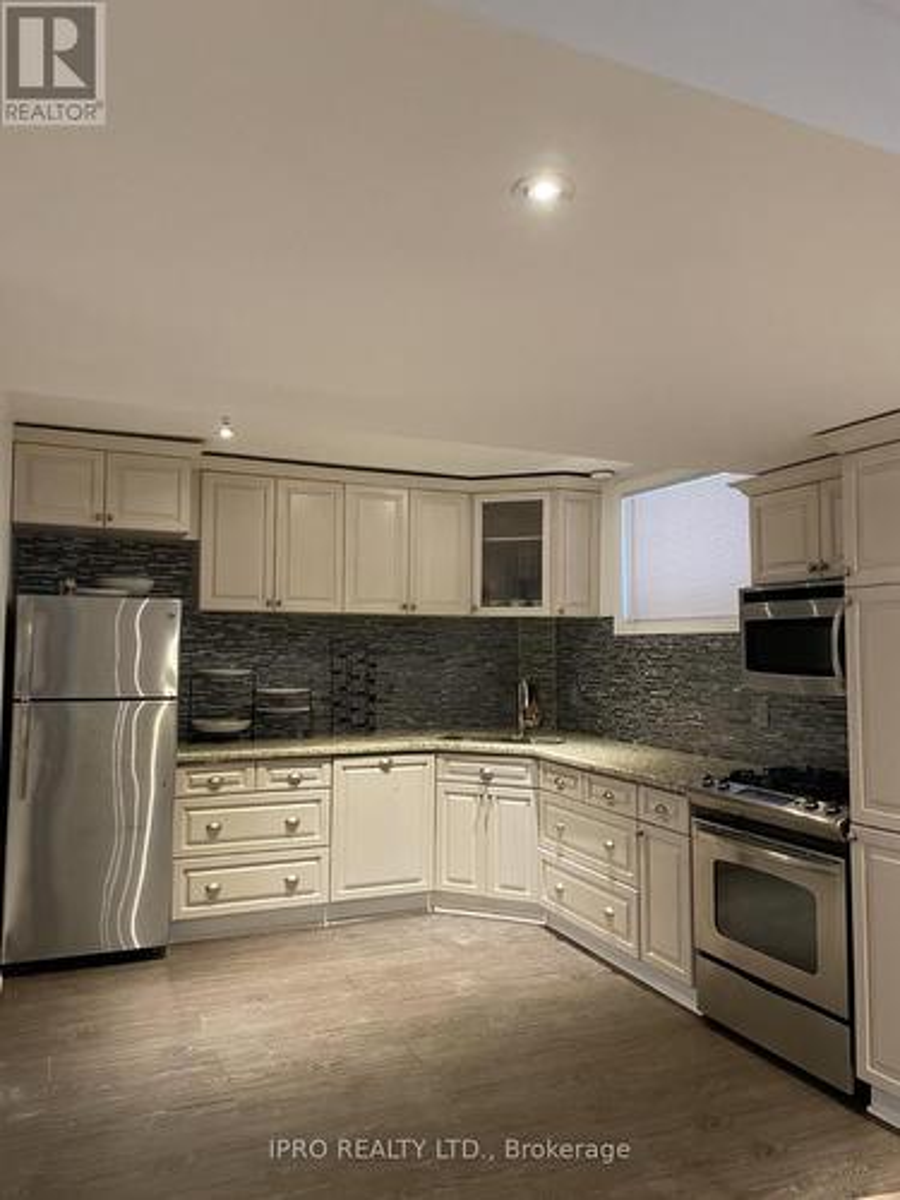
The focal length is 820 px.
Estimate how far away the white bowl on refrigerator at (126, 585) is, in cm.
393.0
